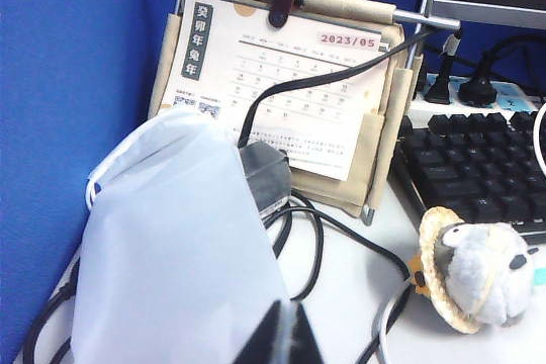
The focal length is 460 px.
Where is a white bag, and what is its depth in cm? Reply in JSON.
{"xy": [180, 280], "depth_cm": 22.4}
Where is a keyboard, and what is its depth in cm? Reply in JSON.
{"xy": [472, 165], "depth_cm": 37.5}
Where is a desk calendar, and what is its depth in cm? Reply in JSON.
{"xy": [233, 54], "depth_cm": 36.0}
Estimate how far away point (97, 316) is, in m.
0.209
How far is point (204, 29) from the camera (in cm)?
36.4
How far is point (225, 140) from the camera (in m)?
0.320
